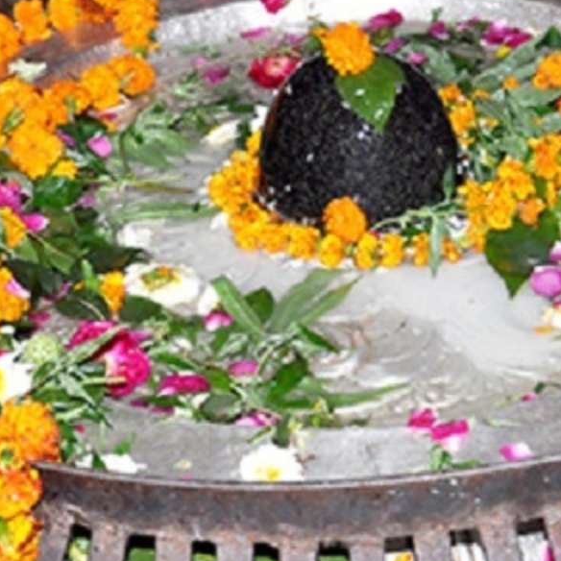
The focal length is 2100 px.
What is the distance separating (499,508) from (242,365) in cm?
79

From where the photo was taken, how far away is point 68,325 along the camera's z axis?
327 cm

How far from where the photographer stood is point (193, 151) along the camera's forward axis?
12.4 ft

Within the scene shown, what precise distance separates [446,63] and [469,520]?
1537 mm

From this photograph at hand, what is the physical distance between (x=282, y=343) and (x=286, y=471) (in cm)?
38

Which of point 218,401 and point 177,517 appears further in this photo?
point 218,401

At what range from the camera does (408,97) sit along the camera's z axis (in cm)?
341

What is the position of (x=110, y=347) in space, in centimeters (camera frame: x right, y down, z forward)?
(-26, 10, 315)

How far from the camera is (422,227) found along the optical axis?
136 inches

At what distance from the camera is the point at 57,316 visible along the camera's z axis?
3.30 meters

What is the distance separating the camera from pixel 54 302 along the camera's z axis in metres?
3.33

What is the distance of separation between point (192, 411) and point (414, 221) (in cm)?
62

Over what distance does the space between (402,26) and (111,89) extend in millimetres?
627

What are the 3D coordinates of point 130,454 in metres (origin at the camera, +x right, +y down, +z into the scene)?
(-0.21, 0.24, 2.92)

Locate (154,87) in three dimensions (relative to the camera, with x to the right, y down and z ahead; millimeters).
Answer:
(-237, -361, 3950)

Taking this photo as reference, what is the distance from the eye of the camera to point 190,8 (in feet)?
13.4

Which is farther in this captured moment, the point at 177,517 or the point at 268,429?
the point at 268,429

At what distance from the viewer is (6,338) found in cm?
316

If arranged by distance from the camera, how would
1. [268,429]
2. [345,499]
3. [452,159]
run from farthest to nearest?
[452,159], [268,429], [345,499]

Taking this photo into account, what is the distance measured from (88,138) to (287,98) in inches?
17.9

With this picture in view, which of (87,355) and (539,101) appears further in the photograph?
(539,101)

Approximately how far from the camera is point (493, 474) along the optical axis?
2.38 metres

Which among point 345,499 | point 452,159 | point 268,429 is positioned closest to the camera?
point 345,499
